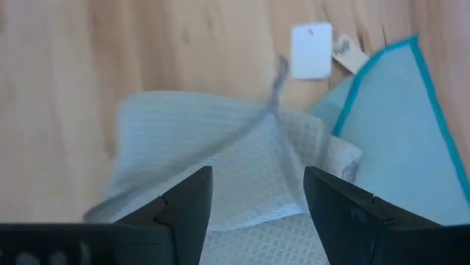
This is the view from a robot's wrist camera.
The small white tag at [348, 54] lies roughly 16.8 centimeters from the fingertips.
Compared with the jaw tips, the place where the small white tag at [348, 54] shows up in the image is higher.
